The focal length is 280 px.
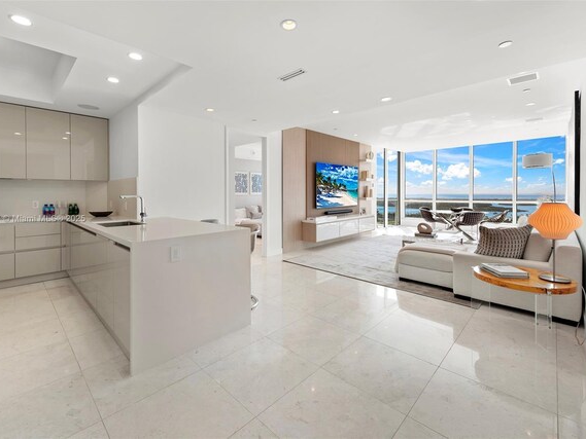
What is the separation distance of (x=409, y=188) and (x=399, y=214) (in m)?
1.03

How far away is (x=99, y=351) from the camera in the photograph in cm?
217

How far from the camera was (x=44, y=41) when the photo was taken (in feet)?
7.60

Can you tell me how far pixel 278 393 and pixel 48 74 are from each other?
4.74 m

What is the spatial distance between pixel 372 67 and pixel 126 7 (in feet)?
6.87

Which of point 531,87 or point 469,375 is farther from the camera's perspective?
point 531,87

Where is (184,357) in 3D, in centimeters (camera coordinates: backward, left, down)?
(-211, 83, 105)

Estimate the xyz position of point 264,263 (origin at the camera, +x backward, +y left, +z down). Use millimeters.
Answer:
(-5097, 538, 811)

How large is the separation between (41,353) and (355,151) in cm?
780

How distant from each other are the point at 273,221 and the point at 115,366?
4.02m

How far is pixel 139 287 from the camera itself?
1.88 meters

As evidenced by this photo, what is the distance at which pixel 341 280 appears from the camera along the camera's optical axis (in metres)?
4.11

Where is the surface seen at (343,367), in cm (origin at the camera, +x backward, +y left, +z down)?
(-200, -35, 105)

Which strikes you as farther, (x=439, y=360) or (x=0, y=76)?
(x=0, y=76)

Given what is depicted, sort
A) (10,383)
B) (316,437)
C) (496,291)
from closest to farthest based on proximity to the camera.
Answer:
(316,437)
(10,383)
(496,291)

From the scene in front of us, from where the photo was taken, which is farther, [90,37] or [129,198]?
[129,198]

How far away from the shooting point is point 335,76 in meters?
2.94

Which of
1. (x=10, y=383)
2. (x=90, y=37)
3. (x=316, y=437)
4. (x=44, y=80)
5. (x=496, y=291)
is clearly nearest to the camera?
(x=316, y=437)

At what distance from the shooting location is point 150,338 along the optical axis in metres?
1.96

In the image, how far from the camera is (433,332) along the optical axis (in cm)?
253

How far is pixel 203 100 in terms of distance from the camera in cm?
360

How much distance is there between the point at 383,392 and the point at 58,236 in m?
4.56

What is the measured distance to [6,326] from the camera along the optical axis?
8.30ft
